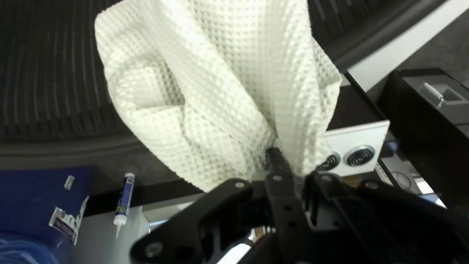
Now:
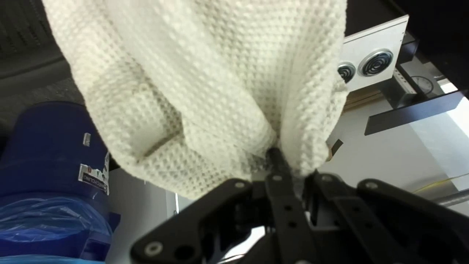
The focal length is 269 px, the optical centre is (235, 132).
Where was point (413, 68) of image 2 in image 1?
[393, 164]
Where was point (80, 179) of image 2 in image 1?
[50, 224]
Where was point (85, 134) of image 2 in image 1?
[69, 177]
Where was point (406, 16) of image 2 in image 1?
[388, 121]
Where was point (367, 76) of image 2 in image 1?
[351, 165]
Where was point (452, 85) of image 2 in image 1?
[428, 186]
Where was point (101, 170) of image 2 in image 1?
[75, 216]
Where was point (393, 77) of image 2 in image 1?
[375, 170]
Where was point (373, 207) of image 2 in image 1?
on the gripper
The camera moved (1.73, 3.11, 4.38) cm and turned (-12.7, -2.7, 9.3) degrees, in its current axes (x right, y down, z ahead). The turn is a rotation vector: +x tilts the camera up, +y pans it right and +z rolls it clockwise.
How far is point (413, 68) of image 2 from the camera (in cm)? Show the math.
In image 1: (393, 164)
Lens distortion: small
Corrected for the turn = (393, 164) rotated by (12.7, 2.7, -9.3) degrees = (410, 76)
Disparity in y = 76 - 68 = 8 px, too small to triangulate
Estimated depth ~ 125.9 cm
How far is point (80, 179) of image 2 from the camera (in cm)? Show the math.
In image 1: (50, 224)
Lens distortion: small
Corrected for the turn = (50, 224) rotated by (12.7, 2.7, -9.3) degrees = (89, 185)
Disparity in x = 89 - 80 = 9 px, too small to triangulate
Estimated depth ~ 117.2 cm
